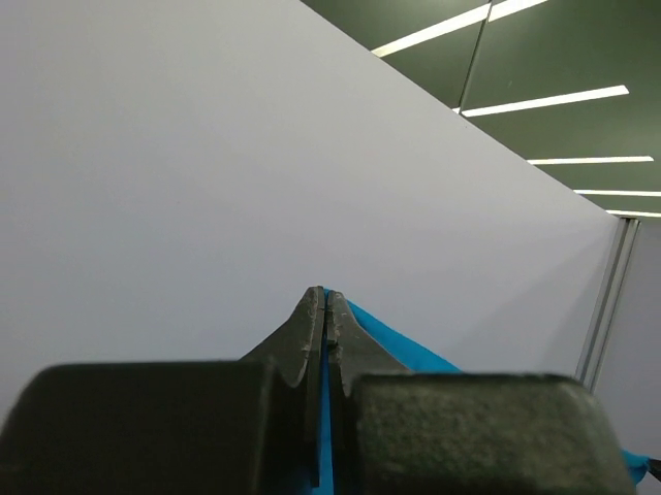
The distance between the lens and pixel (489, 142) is 64.5 cm.
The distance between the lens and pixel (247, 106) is 45.6 cm.
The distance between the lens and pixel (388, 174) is 55.6 cm.
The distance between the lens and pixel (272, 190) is 47.4 cm.
